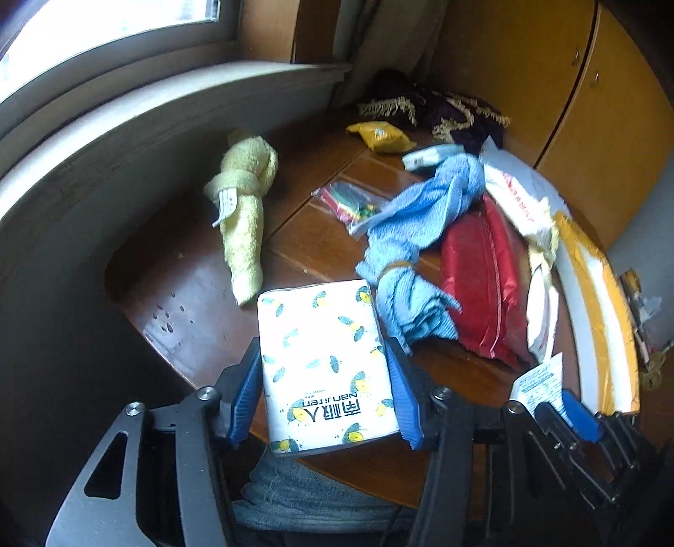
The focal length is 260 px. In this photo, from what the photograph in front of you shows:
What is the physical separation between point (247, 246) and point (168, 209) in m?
0.098

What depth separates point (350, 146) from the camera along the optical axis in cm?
29.9

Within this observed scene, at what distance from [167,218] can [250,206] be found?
7.9 centimetres

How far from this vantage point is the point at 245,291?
0.144 meters

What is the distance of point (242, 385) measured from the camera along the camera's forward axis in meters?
0.082

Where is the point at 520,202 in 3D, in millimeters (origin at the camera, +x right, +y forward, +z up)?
(203, 205, 76)

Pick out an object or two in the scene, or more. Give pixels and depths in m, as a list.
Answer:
- shiny red bag (484, 277): 0.171 m
- tissue pack (324, 358): 0.101 m
- round wooden table (294, 240): 0.187 m
- bunched blue cloth (416, 235): 0.203 m
- knotted yellow towel (244, 210): 0.163 m

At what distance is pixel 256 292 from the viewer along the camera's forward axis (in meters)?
0.148

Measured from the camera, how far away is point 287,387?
0.310 ft

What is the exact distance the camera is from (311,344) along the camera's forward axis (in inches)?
4.06

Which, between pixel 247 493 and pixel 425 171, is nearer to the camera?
pixel 247 493

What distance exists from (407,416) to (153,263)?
0.176m

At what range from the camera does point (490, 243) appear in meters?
0.199

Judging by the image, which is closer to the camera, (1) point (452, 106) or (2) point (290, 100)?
(2) point (290, 100)

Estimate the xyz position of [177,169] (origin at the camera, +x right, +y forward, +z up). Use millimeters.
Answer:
(-128, 186, 93)

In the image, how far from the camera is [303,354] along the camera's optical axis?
0.101 metres

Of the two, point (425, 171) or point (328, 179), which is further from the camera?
point (425, 171)

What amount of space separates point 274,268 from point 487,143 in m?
0.613
